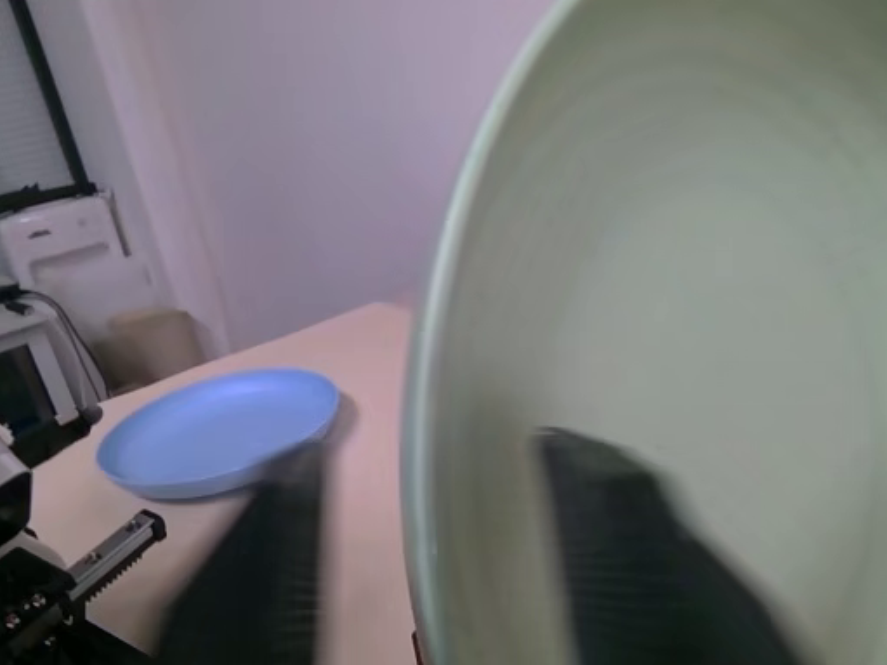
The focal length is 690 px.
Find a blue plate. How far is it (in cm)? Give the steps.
Pixel: (295, 405)
Edges: (108, 476), (337, 390)
Size in pixels = √((337 − 108)² + (476 − 390)²) = 245 px
Actual size ≈ 19.4 cm
Depth = focal length × actual size / size in pixels = 690 × 19.4 / 245 = 54.6 cm
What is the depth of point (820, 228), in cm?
14.8
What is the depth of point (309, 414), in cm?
57.6
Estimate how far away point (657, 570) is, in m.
0.070
